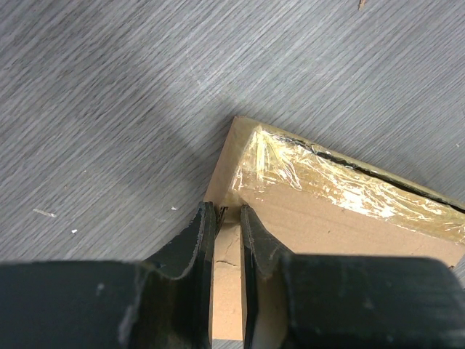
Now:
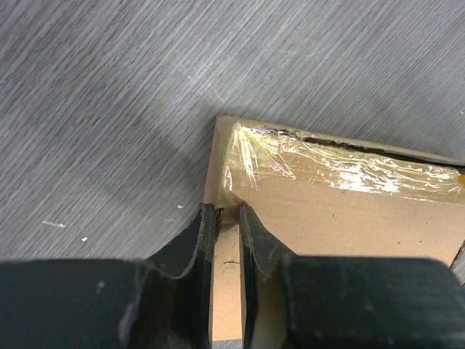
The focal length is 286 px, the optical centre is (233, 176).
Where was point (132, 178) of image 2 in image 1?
[129, 176]
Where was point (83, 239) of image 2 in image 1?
[73, 231]
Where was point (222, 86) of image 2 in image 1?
[230, 95]
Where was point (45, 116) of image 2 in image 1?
[48, 105]
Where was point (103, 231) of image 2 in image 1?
[94, 225]
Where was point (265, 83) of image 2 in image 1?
[273, 96]
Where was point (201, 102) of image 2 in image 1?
[207, 108]
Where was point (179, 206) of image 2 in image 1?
[173, 208]
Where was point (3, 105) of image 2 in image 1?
[7, 89]
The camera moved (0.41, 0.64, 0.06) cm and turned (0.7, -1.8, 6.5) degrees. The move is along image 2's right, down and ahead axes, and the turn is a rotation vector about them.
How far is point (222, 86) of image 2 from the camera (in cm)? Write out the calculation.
Match in image 1: (230, 95)
Lens distortion: small
Without the rotation = (230, 95) rotated by (-0.7, 1.8, -6.5) degrees = (230, 99)
Disparity in y = 99 - 86 = 13 px
Pixels from centre = 99 - 176 = -77 px
Depth = (focal length × move down - pixels from centre × move ahead) / disparity = (286 × 0.64 - (-77) × 0.06) / 13 = (183.04 - (-4.62)) / 13 = 187.66 / 13 = 14.4 cm
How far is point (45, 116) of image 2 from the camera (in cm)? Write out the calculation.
Match in image 1: (48, 105)
Lens distortion: small
Without the rotation = (48, 105) rotated by (-0.7, 1.8, -6.5) degrees = (54, 130)
Disparity in y = 130 - 116 = 14 px
Pixels from centre = 130 - 176 = -46 px
Depth = (focal length × move down - pixels from centre × move ahead) / disparity = (286 × 0.64 - (-46) × 0.06) / 14 = (183.04 - (-2.76)) / 14 = 185.8 / 14 = 13.3 cm
